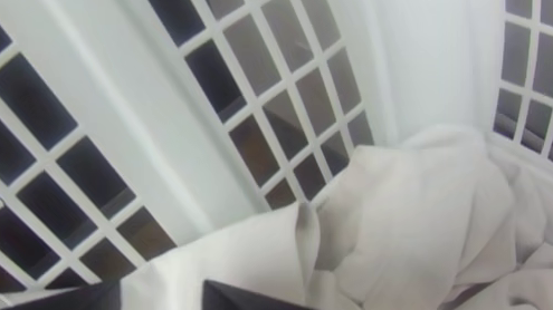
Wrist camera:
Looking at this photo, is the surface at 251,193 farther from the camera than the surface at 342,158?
no
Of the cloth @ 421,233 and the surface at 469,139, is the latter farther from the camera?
yes
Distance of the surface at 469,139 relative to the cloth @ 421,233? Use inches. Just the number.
3.1
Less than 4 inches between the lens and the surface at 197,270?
no
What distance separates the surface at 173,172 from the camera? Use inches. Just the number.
6.0
